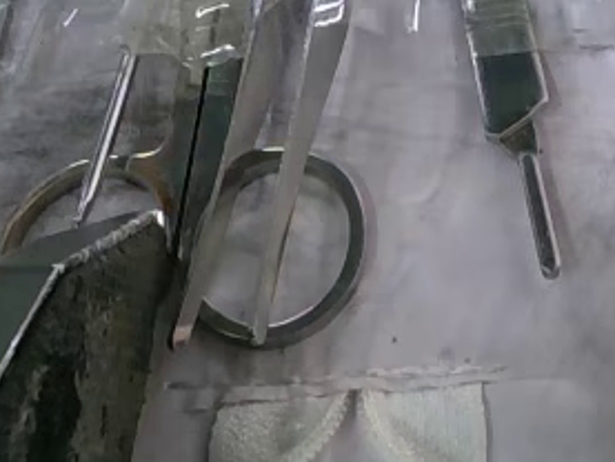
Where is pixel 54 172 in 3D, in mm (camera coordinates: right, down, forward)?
(-33, -8, 117)

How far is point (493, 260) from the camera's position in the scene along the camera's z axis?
10.2cm

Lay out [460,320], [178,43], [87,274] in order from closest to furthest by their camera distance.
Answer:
[87,274] → [460,320] → [178,43]

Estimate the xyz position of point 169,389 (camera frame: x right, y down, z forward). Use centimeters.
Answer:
(-1.5, 1.8, 10.0)

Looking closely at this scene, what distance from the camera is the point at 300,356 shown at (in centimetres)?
10.0

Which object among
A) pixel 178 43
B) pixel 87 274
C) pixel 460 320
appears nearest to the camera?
pixel 87 274

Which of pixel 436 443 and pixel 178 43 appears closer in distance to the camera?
pixel 436 443

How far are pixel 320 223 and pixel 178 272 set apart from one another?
0.059 ft

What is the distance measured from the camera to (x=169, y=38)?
121 millimetres

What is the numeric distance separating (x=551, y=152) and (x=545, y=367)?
0.028 metres

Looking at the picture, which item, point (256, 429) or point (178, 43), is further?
point (178, 43)

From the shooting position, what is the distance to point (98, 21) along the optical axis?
0.412ft

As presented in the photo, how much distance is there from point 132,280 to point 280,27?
4.6 centimetres

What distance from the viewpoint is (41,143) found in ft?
0.392

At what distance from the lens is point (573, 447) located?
90mm

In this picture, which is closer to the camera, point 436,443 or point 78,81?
point 436,443

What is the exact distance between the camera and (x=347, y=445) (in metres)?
0.093

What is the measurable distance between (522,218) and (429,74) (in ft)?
0.081

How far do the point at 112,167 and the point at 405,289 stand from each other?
4.2 centimetres

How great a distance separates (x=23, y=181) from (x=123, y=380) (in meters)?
0.042

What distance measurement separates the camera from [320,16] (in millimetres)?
120

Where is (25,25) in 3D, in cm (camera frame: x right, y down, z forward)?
(-4.1, -3.0, 12.9)

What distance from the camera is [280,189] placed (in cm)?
11.0
